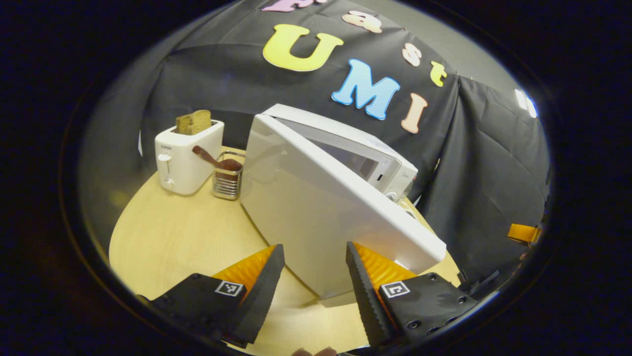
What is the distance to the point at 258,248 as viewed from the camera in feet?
1.00

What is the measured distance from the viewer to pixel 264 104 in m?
0.60

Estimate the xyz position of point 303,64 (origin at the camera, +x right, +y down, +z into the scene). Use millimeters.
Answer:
(-62, -601, 517)

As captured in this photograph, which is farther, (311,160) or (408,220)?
(311,160)

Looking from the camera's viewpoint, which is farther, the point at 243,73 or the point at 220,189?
the point at 243,73

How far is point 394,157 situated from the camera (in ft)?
1.25

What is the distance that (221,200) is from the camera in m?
0.37

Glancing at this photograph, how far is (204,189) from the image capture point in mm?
371

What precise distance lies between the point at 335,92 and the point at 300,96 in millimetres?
180

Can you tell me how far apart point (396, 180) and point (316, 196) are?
30.9 cm

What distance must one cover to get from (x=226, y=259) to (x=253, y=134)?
11.57 inches

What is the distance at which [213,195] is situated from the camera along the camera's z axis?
14.72 inches

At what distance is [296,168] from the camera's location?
0.20 m

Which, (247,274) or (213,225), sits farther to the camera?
(213,225)

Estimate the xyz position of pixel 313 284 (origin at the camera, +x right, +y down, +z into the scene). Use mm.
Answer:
(-7, 200, 218)

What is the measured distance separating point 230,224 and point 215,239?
0.06m

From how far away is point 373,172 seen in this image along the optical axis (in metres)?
0.41
